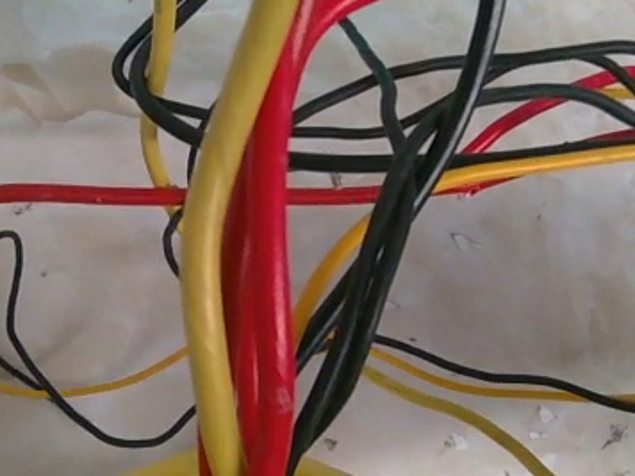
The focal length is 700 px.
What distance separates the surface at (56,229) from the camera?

about 19.3 centimeters

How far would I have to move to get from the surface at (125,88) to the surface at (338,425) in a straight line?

about 12.7 centimeters

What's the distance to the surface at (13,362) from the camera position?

about 17.4 centimeters

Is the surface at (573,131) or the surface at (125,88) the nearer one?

the surface at (125,88)

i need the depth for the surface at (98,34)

about 22.2 centimeters

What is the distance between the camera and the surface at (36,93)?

about 20.3 centimeters

